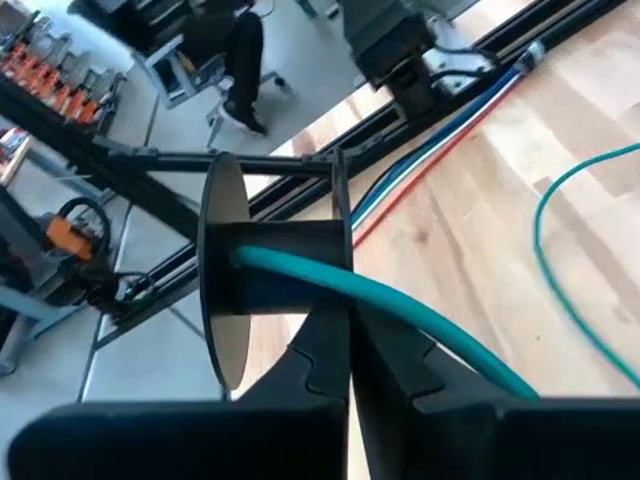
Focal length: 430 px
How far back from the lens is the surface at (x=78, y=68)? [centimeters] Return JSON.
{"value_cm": 426.1}
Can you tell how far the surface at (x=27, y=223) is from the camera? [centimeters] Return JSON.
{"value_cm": 64.0}
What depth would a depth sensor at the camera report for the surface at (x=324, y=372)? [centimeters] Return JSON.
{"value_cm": 6.5}
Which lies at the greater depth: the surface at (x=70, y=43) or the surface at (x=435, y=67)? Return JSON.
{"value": "surface at (x=70, y=43)"}
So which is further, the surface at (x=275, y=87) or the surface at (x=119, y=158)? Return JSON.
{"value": "surface at (x=275, y=87)"}
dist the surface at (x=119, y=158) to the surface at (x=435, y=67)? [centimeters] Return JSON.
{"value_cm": 40.8}
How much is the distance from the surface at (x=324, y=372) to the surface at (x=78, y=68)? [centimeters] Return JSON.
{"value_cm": 519.3}
